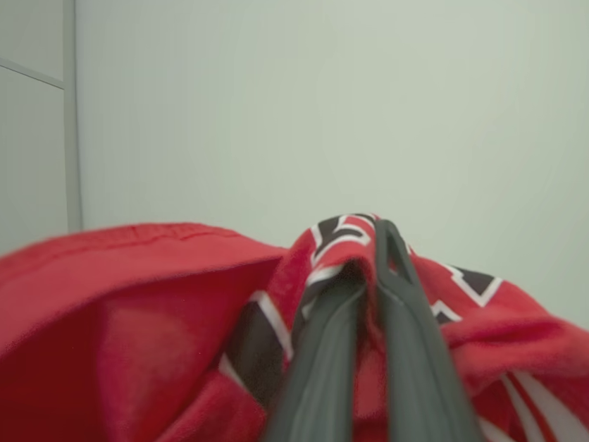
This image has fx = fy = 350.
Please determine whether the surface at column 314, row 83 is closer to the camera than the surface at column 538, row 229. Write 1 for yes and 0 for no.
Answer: 0
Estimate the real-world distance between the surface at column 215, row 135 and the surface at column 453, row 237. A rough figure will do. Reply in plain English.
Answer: From the surface at column 215, row 135 to the surface at column 453, row 237 it is 457 millimeters.
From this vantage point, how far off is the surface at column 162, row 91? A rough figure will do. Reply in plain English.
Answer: The surface at column 162, row 91 appears at a camera distance of 754 millimeters.
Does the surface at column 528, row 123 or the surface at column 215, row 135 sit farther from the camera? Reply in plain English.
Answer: Of the surface at column 528, row 123 and the surface at column 215, row 135, the one with the larger depth is the surface at column 215, row 135.
